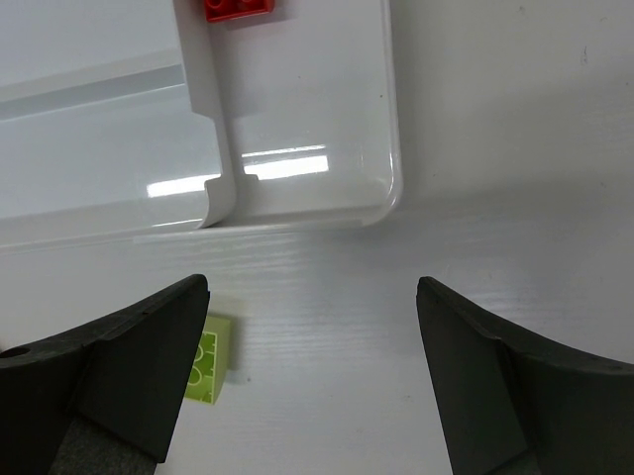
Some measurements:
- Give me the side offset to the loose lime green brick, measured from the fingertips. Reply in plain English.
- 0.063 m to the left, roughly.
